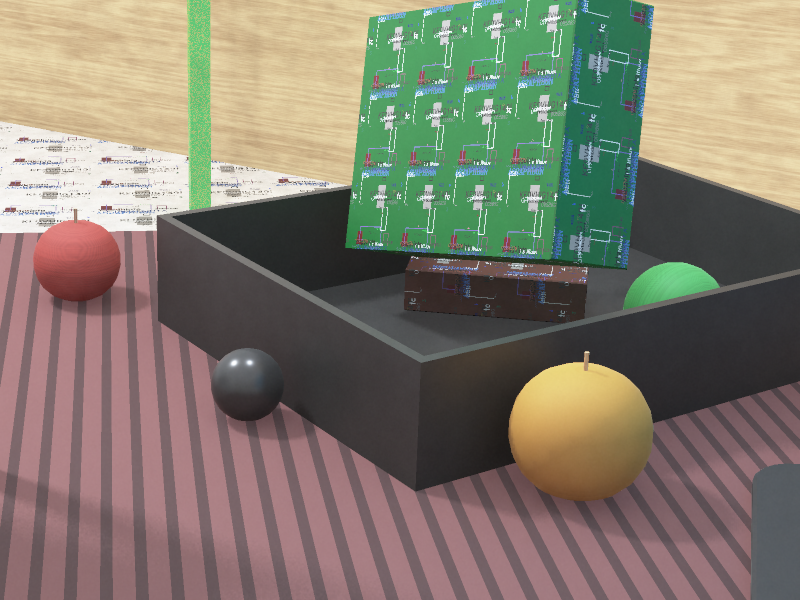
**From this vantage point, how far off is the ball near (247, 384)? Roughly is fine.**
Estimated at 37 inches.

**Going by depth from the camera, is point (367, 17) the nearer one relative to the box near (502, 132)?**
Nope.

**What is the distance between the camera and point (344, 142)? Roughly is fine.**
Roughly 174 inches.

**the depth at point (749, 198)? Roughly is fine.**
Somewhere near 46 inches.

